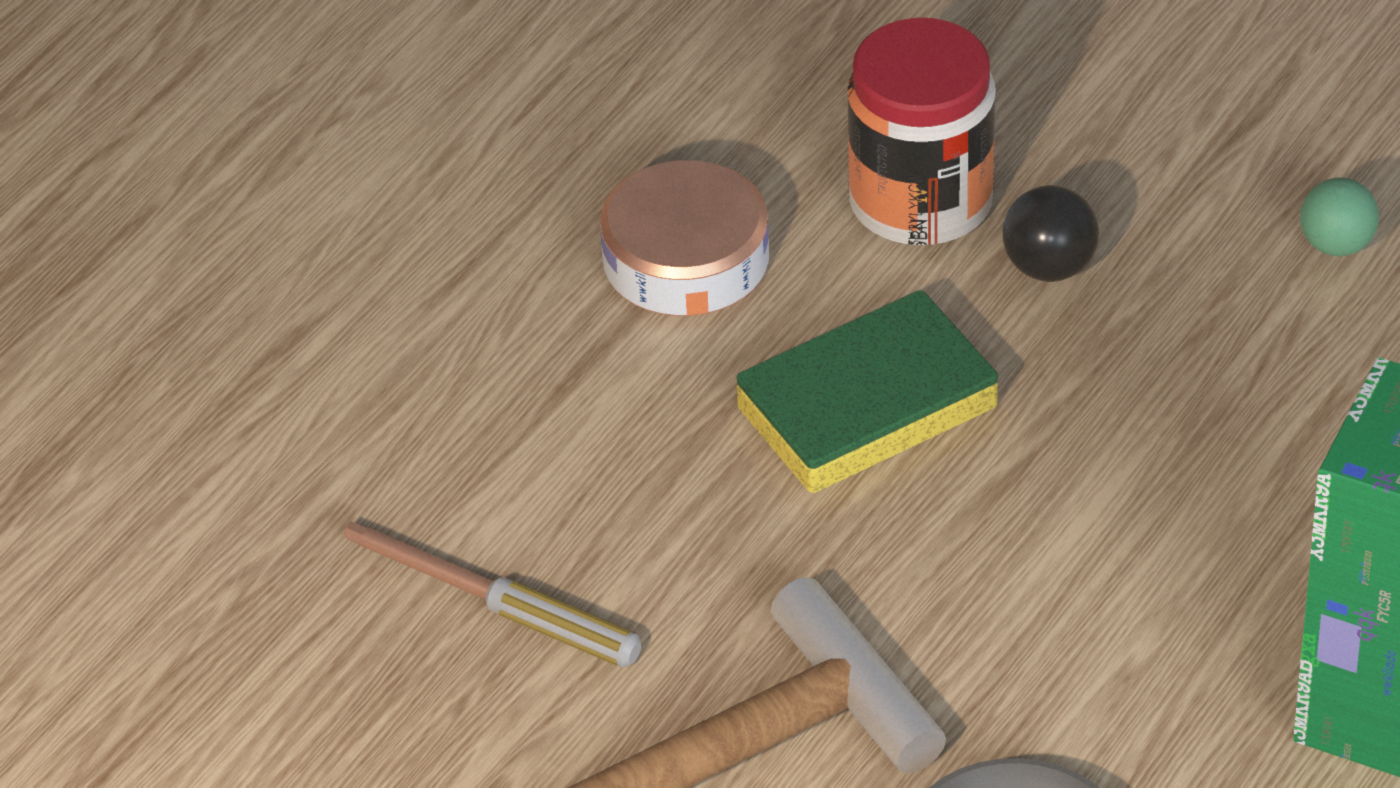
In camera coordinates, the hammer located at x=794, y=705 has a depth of 2.2 meters.
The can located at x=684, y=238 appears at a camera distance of 2.4 meters.
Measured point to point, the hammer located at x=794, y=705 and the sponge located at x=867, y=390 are 0.2 meters apart.
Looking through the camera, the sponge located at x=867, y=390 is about 2.3 meters away.
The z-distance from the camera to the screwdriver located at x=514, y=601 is 2.2 meters.
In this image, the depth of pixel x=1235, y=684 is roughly 2.2 meters.
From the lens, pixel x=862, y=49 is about 2.4 meters away.
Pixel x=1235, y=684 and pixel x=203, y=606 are 0.5 meters apart.
